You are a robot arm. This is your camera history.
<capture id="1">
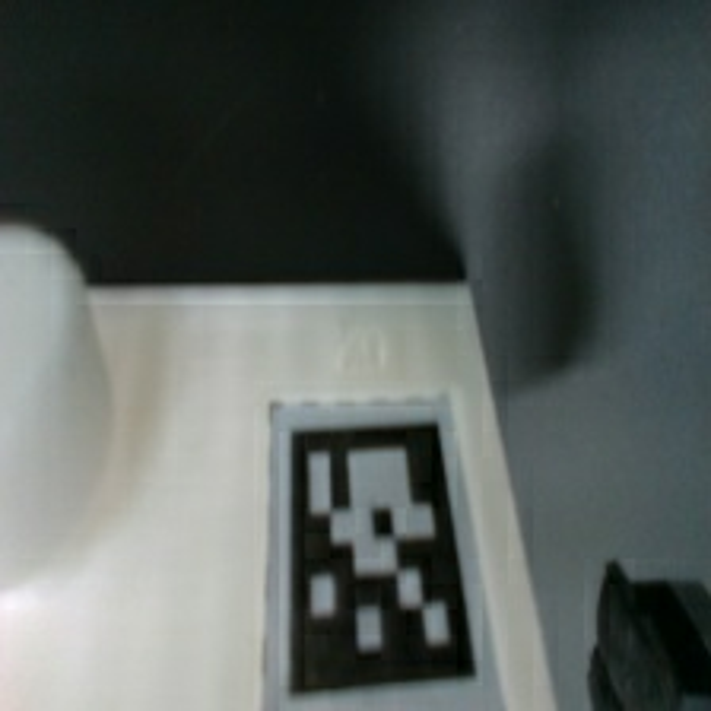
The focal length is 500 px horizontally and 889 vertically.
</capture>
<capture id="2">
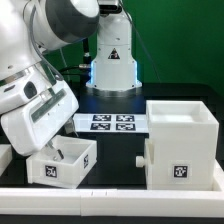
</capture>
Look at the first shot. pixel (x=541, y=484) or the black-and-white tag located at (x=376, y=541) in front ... black-and-white tag located at (x=376, y=541)
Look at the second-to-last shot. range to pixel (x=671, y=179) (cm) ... 7.4
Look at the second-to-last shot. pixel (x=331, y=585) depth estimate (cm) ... 6.0
